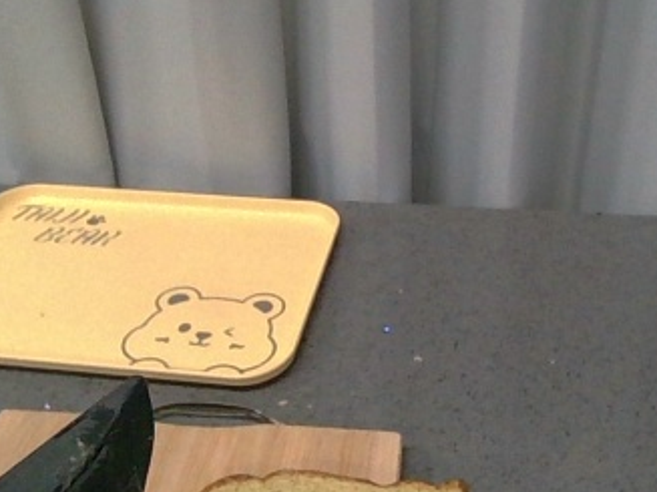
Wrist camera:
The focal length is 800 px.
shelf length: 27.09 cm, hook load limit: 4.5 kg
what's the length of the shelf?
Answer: the shelf is 27.09 cm long.
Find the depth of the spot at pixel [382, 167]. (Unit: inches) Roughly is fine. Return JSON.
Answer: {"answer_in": 28}
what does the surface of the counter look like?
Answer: dark grey with small speckles
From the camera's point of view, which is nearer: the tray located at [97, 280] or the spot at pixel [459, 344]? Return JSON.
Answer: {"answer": "spot at pixel [459, 344]"}
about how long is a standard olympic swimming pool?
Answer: 50 metres
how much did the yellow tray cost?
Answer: there's no way to tell the price from the photo.
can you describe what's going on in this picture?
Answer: a yellow tray with a cartoon bear on it sits on a dark speckled countertop in front of a grey curtain. closer to the camera there's a wooden board with what looks like a piece of bread at the bottom edge. a dark gripper finger pokes in from the lower left.
